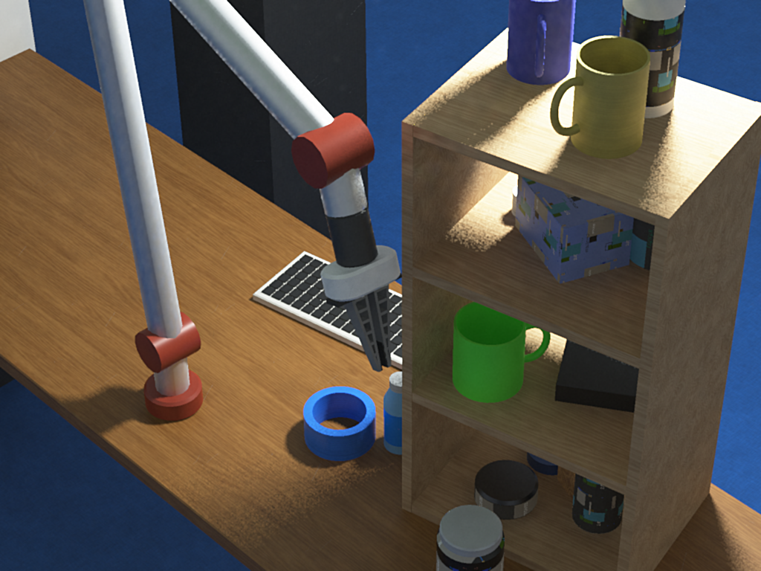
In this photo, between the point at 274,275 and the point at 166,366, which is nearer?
the point at 166,366

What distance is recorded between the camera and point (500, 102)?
210.4 centimetres

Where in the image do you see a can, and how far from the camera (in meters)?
[506,488], 2.432 meters

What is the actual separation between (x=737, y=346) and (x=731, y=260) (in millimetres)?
1578

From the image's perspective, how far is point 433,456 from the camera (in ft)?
8.09

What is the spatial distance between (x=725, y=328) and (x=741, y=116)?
12.30 inches

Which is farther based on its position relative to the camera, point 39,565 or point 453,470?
point 39,565

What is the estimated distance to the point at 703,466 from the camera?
7.928 ft

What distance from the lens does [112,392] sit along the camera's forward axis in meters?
2.66

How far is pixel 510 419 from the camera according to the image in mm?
2289

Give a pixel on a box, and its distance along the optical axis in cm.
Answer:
[595,380], 230.1 cm

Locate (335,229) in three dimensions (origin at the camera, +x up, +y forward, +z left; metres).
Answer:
(0.063, 2.052, 0.050)

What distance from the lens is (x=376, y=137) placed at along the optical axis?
4.31m

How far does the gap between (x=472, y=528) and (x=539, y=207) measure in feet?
1.33

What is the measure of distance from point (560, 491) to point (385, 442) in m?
0.26

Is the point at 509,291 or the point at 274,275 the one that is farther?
the point at 274,275

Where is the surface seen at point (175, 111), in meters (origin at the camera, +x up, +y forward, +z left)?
(0.419, 4.401, 0.493)

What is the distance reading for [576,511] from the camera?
241.0 cm

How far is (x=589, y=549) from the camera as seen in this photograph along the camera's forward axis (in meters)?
2.40
